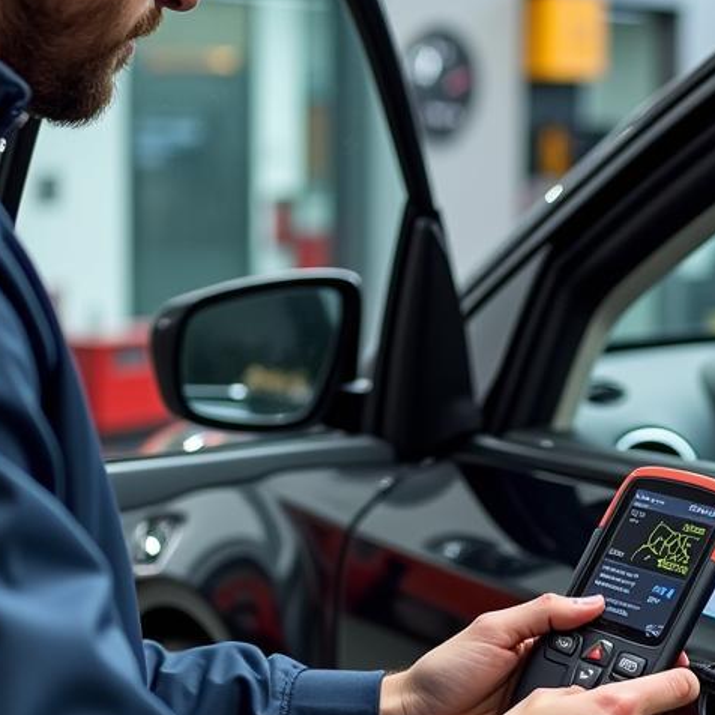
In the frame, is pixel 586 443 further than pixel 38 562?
Yes

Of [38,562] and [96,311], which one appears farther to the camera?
[96,311]

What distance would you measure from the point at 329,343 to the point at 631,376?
1.42 feet

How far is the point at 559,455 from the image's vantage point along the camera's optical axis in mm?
1603

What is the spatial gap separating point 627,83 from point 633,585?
10.1 m

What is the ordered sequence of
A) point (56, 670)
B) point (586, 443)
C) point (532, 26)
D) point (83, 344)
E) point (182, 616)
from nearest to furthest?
point (56, 670), point (586, 443), point (182, 616), point (83, 344), point (532, 26)

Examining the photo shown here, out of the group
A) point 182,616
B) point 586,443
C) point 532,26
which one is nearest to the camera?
point 586,443

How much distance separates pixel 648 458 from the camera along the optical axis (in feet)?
4.97

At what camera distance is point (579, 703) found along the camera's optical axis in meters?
1.00

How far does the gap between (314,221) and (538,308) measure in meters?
6.68

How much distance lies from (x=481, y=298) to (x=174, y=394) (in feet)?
1.21

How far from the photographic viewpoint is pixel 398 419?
70.9 inches

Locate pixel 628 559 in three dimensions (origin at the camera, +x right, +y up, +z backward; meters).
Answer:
(0.19, -0.14, -1.17)

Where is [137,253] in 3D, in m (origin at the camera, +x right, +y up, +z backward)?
(-0.99, 0.47, -7.61)

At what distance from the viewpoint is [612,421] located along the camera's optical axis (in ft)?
6.60

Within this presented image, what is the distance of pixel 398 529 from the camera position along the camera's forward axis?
163 centimetres

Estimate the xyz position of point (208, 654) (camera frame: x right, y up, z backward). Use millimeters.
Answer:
(-112, -222, -1255)

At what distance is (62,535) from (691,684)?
17.6 inches

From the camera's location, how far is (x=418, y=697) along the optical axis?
3.92 ft

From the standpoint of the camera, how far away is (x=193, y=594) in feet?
6.18

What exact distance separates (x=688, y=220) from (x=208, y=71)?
21.0 ft

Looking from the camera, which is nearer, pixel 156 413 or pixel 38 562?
pixel 38 562

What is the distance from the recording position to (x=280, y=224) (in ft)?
27.0
